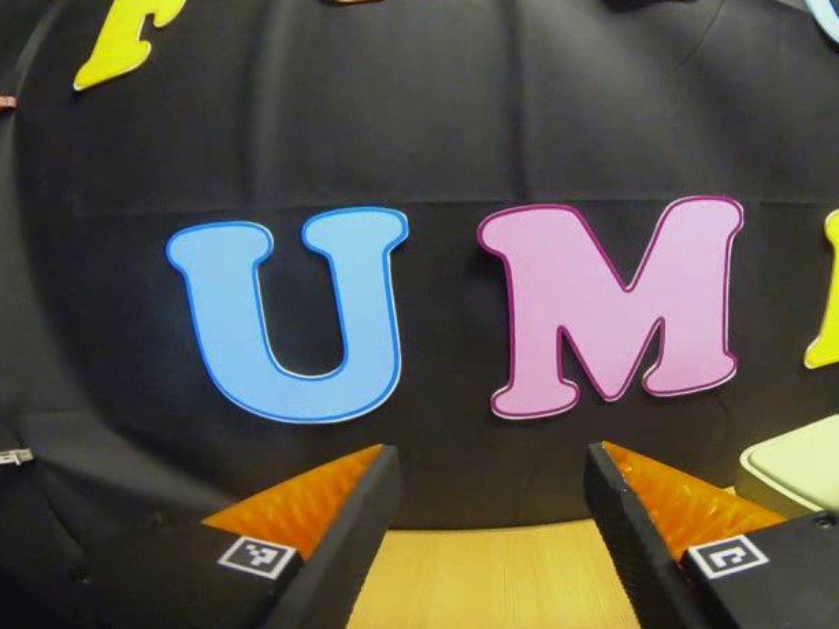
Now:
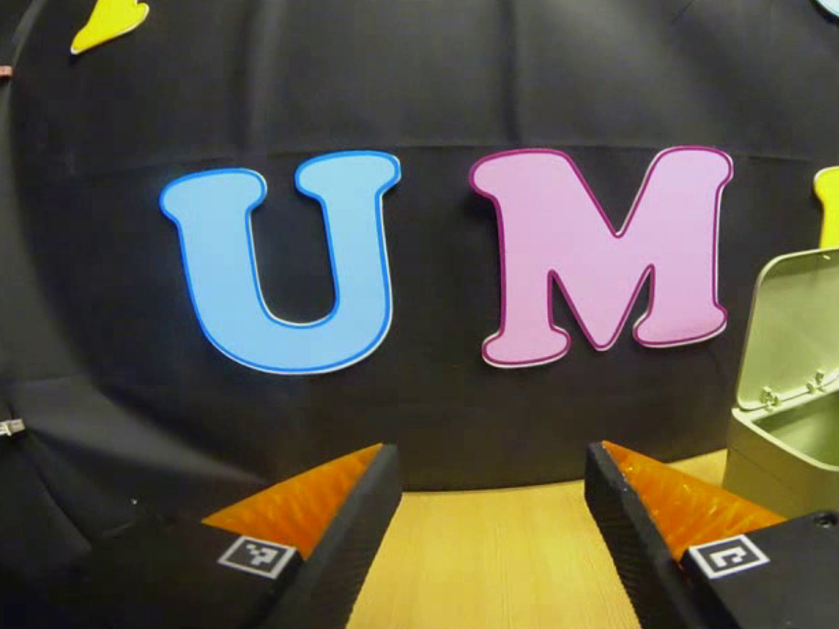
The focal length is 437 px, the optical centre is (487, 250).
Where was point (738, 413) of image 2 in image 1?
[745, 459]
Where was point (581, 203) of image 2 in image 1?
[590, 258]
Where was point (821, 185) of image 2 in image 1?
[832, 227]
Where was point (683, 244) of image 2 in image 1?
[693, 295]
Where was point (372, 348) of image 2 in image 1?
[382, 400]
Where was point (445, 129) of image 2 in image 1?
[452, 184]
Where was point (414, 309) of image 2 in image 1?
[422, 363]
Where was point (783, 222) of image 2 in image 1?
[793, 268]
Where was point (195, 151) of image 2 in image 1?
[200, 201]
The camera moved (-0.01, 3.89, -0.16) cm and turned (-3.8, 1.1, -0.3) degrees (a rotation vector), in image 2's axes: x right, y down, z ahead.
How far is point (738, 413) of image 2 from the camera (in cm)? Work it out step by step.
In image 1: (745, 459)
Lens distortion: too large to triangulate
Depth ≈ 37.3 cm
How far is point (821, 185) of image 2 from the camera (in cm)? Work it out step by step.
In image 1: (832, 227)
Lens distortion: too large to triangulate
Depth ≈ 50.3 cm
